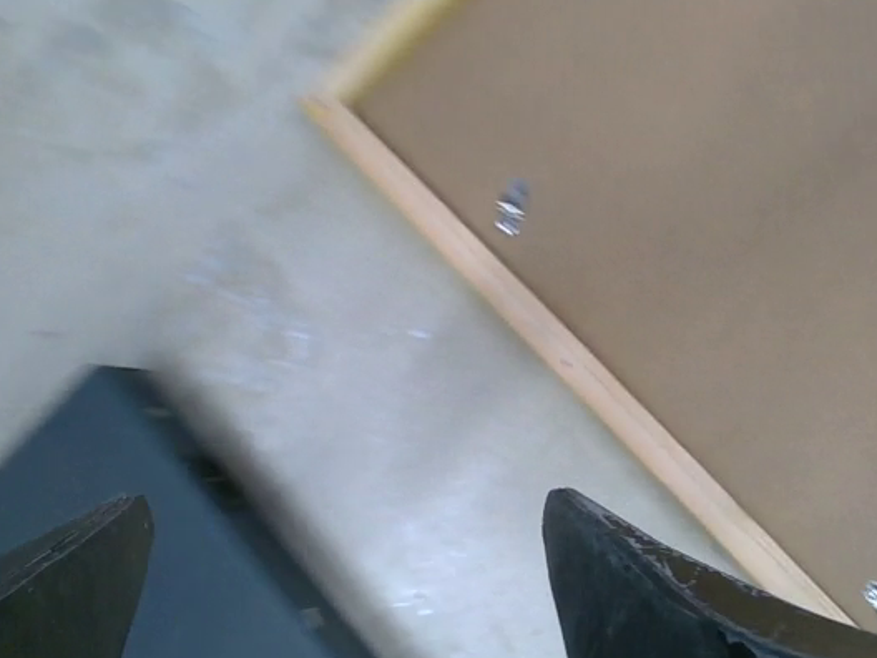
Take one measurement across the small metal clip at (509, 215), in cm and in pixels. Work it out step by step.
Real size ≈ 2.3 cm
Edges: (507, 235), (514, 182)
Apparent size = sqrt((514 - 507)^2 + (235 - 182)^2) = 53 px
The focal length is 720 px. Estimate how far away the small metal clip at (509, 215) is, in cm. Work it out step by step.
Distance = focal length * real size / apparent size = 720 * 2.3 / 53 = 31.2 cm
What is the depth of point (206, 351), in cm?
34.4
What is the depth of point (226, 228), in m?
0.345
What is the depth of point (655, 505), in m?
0.295
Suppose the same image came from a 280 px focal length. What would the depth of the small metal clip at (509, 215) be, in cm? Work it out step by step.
Distance = focal length * real size / apparent size = 280 * 2.3 / 53 = 12.2 cm
